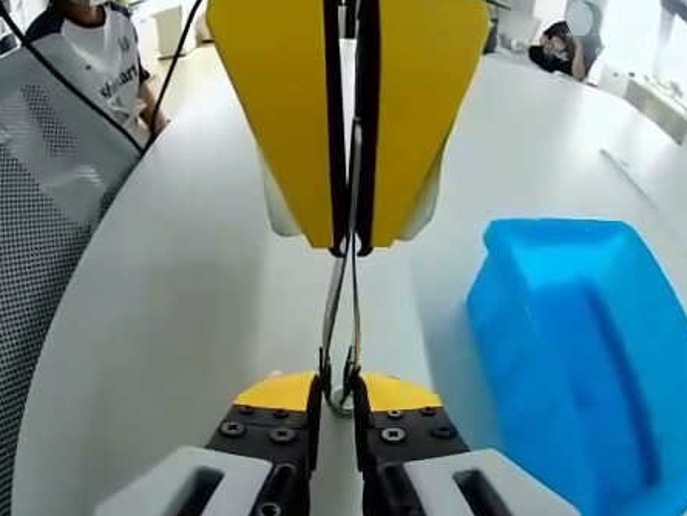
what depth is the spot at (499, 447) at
11.9 centimeters
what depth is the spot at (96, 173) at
20.7 centimeters
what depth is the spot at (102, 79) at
50.1 centimeters
